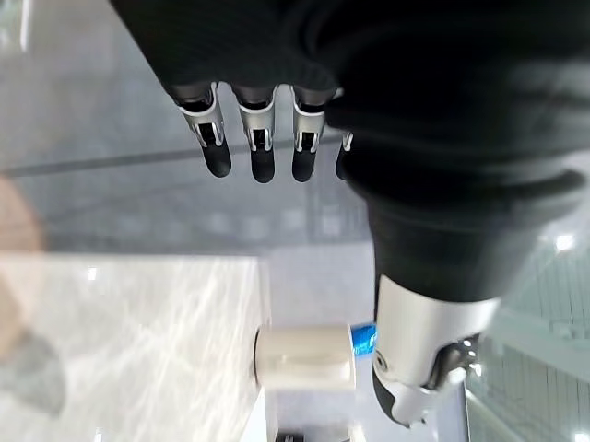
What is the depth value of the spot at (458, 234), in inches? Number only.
2.8
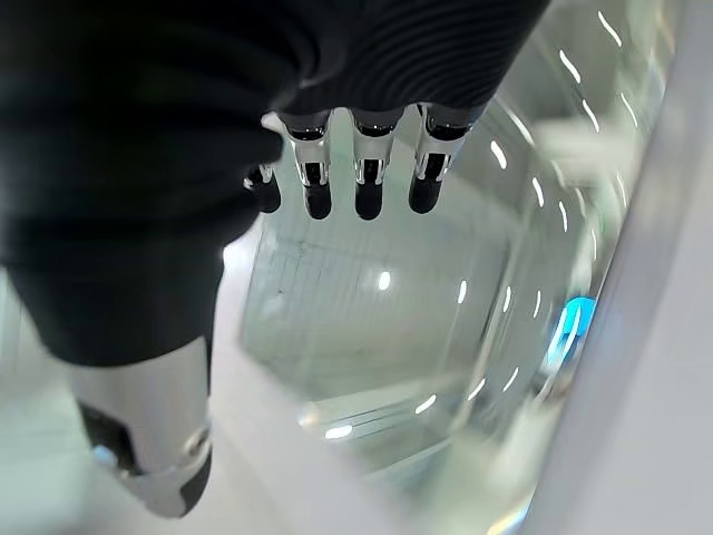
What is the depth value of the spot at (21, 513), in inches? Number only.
10.1
